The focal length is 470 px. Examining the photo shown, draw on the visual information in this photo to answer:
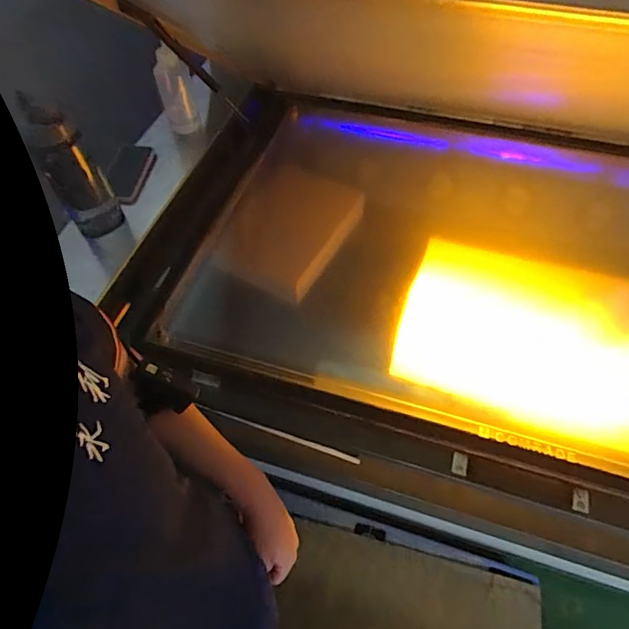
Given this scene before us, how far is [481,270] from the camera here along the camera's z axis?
1195mm

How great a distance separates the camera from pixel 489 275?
1.187 m

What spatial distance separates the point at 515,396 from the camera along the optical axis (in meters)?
1.103

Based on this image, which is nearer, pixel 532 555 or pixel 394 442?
pixel 394 442

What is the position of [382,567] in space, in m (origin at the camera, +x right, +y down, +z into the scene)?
(0.204, 0.761, 1.408)

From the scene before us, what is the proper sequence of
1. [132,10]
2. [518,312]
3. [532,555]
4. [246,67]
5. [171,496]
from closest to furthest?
[171,496] → [132,10] → [246,67] → [518,312] → [532,555]

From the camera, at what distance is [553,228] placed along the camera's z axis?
3.783ft

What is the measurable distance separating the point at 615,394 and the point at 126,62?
49.43 inches

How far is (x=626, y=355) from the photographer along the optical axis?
103.4 centimetres

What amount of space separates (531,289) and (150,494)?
1.061 meters

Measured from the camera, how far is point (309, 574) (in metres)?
1.433

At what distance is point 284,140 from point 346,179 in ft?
0.640

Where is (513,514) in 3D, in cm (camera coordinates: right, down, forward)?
(36.6, 36.8, 86.0)

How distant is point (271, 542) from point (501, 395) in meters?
0.739

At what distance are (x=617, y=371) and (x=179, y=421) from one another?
3.156 feet

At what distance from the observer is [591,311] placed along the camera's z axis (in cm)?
109.1

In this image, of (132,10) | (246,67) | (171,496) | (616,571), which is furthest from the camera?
(246,67)

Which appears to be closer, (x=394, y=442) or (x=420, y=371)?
(x=394, y=442)

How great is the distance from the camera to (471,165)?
1209mm

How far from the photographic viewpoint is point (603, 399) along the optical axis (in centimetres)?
102.5

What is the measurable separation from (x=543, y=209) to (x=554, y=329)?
0.300m

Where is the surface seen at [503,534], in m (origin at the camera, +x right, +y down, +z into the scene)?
(0.375, 0.438, 0.930)

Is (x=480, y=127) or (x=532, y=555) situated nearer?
(x=480, y=127)
